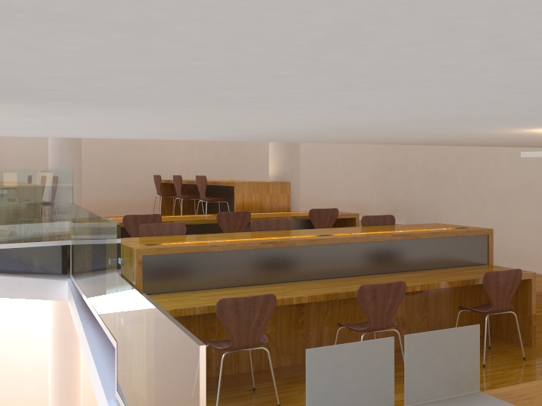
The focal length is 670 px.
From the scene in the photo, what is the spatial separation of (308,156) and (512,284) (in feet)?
22.9

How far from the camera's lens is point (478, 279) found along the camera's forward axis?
512 centimetres

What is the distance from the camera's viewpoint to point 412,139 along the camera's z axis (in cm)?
259

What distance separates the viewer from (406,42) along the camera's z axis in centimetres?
64

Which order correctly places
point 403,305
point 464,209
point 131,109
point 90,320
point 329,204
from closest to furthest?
point 131,109 → point 403,305 → point 90,320 → point 464,209 → point 329,204

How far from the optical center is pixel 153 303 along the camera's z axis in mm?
3406

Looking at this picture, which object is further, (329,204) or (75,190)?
(329,204)

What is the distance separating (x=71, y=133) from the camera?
219 centimetres

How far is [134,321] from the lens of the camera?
151 inches

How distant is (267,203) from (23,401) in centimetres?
544

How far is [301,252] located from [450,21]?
4531mm

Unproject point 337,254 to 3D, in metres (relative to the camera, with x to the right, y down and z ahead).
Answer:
(0.51, 0.40, 5.19)

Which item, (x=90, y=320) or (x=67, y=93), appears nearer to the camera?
(x=67, y=93)

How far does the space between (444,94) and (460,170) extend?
7.48 metres

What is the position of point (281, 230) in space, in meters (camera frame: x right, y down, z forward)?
(0.09, 0.24, 5.76)

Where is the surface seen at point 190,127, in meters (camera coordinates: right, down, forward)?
(-0.23, -0.21, 1.89)

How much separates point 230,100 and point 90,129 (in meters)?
0.95

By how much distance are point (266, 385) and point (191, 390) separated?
6.30ft

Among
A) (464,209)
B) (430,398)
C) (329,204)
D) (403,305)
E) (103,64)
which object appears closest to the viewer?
(103,64)

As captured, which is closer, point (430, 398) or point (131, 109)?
point (131, 109)

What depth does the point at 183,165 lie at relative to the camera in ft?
38.5

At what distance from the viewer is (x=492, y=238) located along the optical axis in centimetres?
587

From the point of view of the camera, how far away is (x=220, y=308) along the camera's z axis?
392 centimetres
